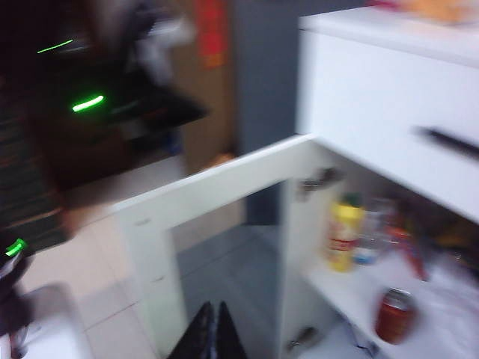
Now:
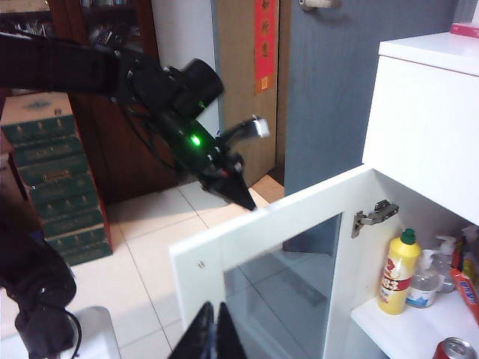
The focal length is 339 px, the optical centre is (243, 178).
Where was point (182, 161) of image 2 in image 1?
moved
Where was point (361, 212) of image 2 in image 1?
[305, 179]
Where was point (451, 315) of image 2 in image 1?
[392, 269]
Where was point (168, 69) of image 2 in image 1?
moved
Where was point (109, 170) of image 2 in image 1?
[62, 154]
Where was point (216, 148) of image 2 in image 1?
moved
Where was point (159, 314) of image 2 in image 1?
[125, 294]
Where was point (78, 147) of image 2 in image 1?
[25, 131]
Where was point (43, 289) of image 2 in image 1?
moved
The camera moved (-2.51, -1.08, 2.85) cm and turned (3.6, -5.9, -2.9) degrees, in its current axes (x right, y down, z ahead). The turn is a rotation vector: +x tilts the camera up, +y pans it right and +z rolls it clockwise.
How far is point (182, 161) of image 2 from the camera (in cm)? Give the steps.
Same point in image 1: it moved, so can't triangulate
Depth ≈ 47.4 cm
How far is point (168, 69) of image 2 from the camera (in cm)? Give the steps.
Same point in image 1: it moved, so can't triangulate
Depth ≈ 44.9 cm
